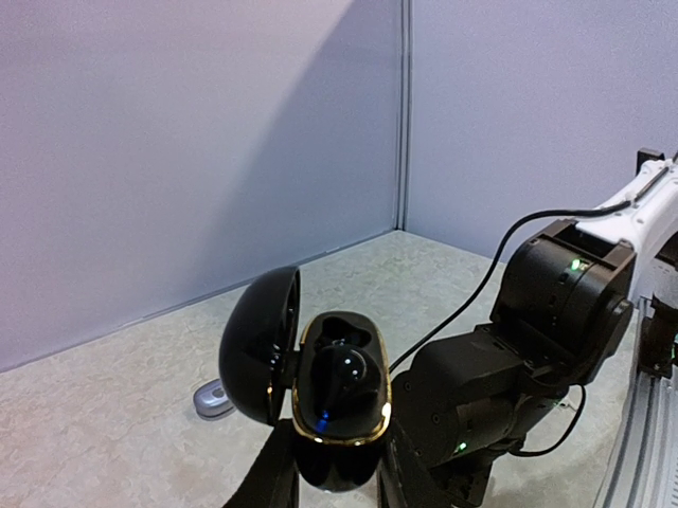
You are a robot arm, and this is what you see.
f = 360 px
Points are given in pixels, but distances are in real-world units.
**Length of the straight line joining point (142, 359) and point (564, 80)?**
1.010 m

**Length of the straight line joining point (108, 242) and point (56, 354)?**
0.222 m

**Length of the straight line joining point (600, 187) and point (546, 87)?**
0.264 m

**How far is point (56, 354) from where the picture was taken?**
0.477 m

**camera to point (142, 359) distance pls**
0.496 m

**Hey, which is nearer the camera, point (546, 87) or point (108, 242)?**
Point (108, 242)

